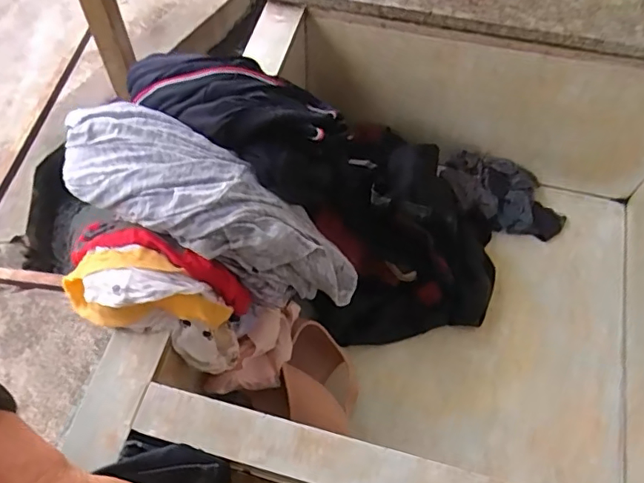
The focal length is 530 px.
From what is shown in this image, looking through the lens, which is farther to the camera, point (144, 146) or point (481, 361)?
point (481, 361)

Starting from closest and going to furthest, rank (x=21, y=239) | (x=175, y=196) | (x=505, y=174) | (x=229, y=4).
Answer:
1. (x=175, y=196)
2. (x=505, y=174)
3. (x=21, y=239)
4. (x=229, y=4)

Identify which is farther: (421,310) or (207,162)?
(421,310)

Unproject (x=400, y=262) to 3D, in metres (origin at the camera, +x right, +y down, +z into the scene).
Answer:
(0.092, 0.027, 0.623)

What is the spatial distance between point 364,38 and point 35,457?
1.788 feet

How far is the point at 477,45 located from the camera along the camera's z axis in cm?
62.1

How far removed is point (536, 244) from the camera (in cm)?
70.4

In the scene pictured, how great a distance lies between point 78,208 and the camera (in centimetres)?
168.0

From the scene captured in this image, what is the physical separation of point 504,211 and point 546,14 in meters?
0.231

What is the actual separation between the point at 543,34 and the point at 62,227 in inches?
59.49

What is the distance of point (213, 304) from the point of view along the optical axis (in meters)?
0.431

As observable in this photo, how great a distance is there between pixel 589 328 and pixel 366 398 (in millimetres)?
291

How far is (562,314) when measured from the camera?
663 mm

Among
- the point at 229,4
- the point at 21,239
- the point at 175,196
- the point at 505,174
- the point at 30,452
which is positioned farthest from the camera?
the point at 229,4

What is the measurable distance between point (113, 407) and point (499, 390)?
0.434 m

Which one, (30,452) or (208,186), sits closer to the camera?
(30,452)

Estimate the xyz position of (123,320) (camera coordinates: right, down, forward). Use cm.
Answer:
(-15.7, 6.3, 40.5)

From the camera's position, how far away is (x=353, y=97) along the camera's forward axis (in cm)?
71.6

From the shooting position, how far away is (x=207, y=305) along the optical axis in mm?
423

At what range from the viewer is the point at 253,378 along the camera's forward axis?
1.720 ft

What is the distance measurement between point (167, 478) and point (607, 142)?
63.9 cm

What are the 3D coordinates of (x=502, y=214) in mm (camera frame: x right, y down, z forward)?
(236, -33, 706)

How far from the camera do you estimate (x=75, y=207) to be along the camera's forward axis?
1669 millimetres
